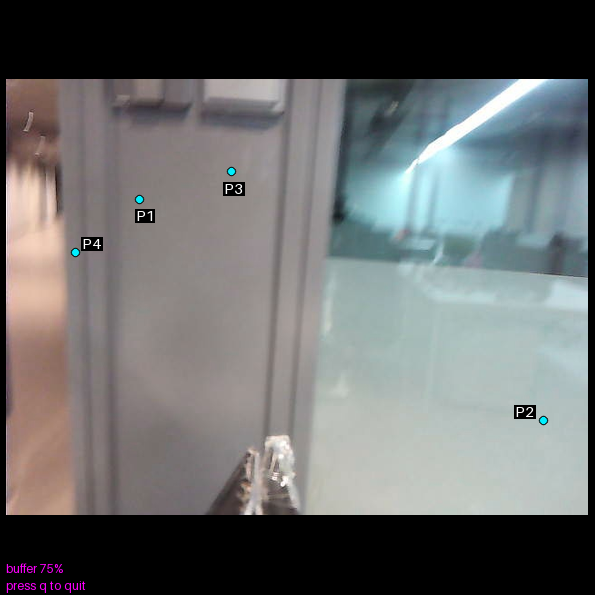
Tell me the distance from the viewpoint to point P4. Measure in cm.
47.9 centimeters.
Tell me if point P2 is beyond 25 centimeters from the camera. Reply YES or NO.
YES.
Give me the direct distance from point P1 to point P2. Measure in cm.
55.5 centimeters.
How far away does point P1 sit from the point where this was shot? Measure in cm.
47.9 centimeters.
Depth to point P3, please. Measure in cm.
46.5 centimeters.
